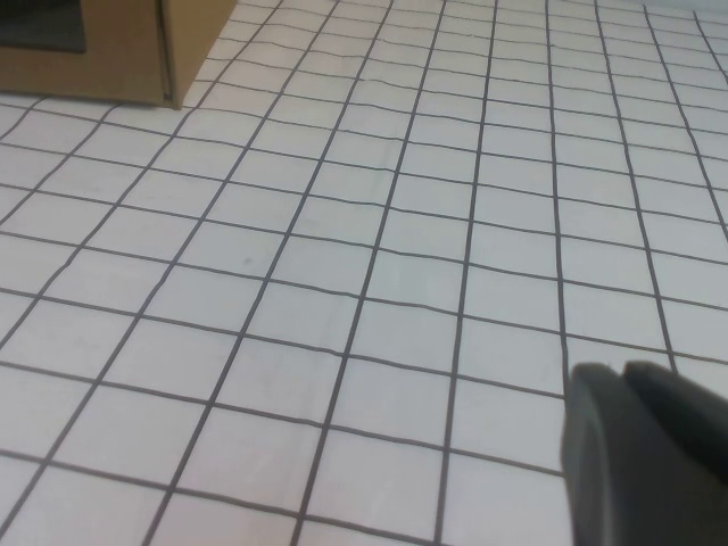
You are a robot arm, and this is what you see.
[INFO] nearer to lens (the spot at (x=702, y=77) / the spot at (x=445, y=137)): the spot at (x=445, y=137)
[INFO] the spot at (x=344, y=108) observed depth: 46.7 centimetres
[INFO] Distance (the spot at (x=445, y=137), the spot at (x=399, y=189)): 7.2 centimetres
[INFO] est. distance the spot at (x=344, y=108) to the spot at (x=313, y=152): 6.2 centimetres
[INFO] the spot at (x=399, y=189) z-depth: 39.7 centimetres
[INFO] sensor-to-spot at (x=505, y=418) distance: 27.7 centimetres
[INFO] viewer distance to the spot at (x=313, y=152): 42.2 centimetres
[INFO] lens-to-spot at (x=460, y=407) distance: 27.9 centimetres
